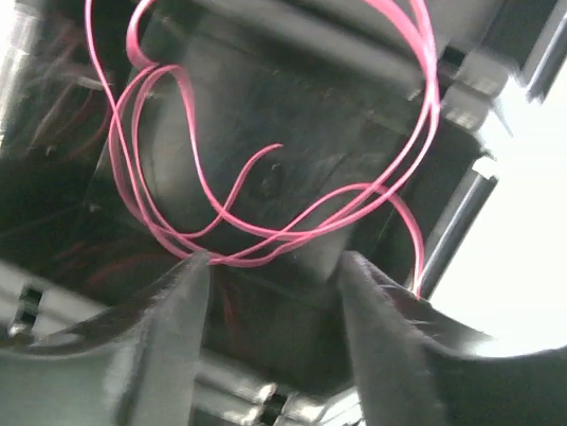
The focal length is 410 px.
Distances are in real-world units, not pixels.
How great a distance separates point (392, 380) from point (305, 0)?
113mm

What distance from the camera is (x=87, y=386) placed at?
0.07 meters

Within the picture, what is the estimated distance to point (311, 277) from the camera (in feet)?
0.69

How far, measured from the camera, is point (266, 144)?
0.20 meters

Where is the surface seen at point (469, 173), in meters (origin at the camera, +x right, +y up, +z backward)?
(0.069, 0.015, -0.154)

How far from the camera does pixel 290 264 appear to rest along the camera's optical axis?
8.25 inches

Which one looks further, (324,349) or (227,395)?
(324,349)

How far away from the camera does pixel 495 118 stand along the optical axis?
0.13 m

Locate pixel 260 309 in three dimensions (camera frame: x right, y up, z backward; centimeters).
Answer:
(-1.1, -4.5, -19.5)

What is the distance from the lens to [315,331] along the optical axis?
0.20 m

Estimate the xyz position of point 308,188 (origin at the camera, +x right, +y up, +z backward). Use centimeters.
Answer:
(1.2, 1.2, -20.1)

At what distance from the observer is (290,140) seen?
0.646 feet

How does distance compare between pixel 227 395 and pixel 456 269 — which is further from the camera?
pixel 456 269

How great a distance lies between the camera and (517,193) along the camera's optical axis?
7.99 inches

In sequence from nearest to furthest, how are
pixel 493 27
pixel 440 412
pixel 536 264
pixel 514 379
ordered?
1. pixel 514 379
2. pixel 440 412
3. pixel 493 27
4. pixel 536 264

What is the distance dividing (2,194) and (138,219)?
0.07m

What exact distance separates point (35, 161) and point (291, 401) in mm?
130

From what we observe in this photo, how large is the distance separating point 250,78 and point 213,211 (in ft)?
0.22

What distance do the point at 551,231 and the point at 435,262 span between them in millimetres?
88

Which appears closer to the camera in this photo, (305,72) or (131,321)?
(131,321)

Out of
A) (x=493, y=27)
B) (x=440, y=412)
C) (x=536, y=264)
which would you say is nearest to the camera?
(x=440, y=412)

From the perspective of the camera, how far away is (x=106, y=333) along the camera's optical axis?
0.08 metres

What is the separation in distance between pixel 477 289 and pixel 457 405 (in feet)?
0.54
